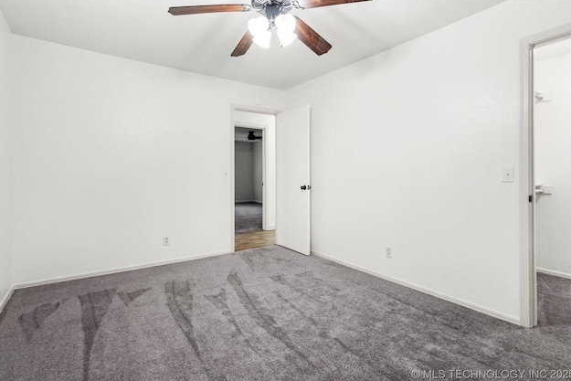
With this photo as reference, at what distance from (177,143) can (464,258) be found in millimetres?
3540

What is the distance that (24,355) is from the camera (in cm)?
183

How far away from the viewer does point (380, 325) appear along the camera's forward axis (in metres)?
2.20

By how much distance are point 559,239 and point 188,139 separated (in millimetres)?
4751

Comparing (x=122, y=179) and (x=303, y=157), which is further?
(x=303, y=157)

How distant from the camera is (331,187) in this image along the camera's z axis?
397 cm

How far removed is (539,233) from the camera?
3515mm

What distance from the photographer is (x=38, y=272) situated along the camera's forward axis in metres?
3.03

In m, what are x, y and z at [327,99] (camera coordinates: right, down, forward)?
(0.59, -1.28, 4.00)

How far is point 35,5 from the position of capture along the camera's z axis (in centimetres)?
237

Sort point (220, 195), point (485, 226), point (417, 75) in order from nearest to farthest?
point (485, 226) → point (417, 75) → point (220, 195)

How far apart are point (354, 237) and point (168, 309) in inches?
88.7

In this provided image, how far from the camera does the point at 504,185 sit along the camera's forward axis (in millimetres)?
2329

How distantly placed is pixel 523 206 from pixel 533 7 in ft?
4.93

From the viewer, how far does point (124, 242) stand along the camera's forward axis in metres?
3.49

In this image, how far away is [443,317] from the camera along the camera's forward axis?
235 cm

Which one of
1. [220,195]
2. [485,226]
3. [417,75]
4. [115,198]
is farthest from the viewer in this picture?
[220,195]

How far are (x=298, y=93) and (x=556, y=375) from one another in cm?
414

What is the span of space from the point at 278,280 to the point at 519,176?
241cm

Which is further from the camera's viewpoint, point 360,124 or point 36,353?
point 360,124

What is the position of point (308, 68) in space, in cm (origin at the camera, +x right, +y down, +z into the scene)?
(30, -162, 381)

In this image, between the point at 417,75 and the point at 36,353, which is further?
the point at 417,75

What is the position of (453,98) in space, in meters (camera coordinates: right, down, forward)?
(1.55, -0.85, 2.63)
